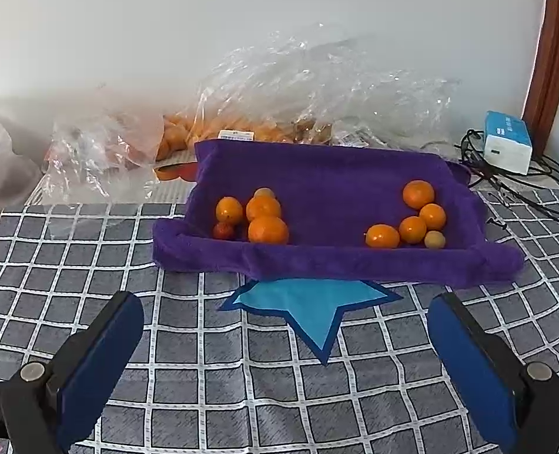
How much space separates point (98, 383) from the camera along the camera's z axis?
7.8cm

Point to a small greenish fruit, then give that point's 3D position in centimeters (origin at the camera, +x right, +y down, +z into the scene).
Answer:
(434,240), at (17.3, 1.8, 38.0)

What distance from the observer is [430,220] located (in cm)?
40.2

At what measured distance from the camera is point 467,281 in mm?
347

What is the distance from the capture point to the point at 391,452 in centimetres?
22.6

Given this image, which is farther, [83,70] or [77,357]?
[83,70]

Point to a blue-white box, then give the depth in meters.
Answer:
(506, 141), 0.514 meters

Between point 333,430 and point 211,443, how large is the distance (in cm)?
9.2

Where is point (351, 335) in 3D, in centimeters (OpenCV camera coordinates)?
(6.5, 10.0, 31.6)

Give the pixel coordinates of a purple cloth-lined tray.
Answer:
[327,174]

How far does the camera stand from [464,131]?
0.659 meters

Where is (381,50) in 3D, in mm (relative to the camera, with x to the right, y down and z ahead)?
(178, -305, 558)

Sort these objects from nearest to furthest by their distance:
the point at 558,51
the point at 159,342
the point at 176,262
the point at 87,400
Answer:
1. the point at 87,400
2. the point at 159,342
3. the point at 176,262
4. the point at 558,51

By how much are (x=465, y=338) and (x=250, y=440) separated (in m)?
0.209

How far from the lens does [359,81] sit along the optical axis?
541 mm

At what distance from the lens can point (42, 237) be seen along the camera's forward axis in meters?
0.383

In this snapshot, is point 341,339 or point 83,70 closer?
point 341,339

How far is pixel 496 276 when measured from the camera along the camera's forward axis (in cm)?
34.4

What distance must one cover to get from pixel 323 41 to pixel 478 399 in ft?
1.930

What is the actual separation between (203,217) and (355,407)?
252 millimetres
